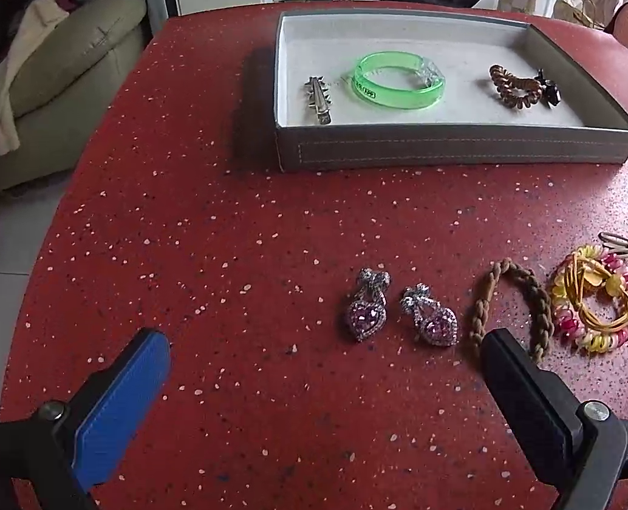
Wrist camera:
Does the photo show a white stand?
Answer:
no
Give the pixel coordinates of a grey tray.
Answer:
x=449, y=155
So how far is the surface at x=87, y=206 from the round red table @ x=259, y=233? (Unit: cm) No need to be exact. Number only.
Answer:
13
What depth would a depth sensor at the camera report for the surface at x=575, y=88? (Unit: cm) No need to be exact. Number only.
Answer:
28
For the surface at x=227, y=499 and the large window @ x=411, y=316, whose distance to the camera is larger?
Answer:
not visible
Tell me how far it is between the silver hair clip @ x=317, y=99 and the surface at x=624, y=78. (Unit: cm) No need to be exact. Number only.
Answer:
44
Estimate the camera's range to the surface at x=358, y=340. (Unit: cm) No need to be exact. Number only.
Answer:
17
